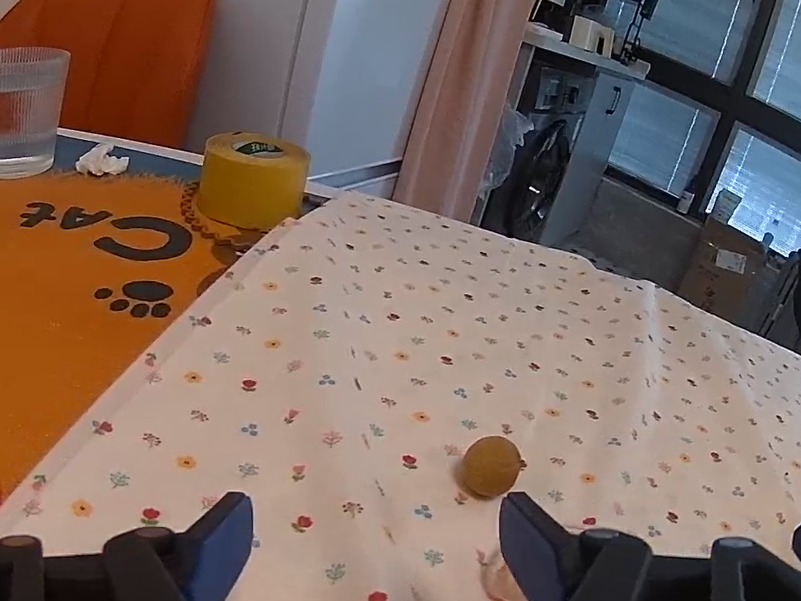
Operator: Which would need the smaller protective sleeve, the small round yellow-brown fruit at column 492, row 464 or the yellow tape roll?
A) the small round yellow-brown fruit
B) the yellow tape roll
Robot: A) the small round yellow-brown fruit
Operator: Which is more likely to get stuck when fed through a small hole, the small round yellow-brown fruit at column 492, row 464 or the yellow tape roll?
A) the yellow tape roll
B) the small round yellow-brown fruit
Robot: A) the yellow tape roll
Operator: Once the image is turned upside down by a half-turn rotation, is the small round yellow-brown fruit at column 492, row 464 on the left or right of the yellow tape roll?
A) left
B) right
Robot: A) left
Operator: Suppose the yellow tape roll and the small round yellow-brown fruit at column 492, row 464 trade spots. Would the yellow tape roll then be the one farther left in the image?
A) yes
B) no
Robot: B) no
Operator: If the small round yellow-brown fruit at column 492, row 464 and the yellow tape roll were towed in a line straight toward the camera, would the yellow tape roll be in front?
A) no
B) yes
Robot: A) no
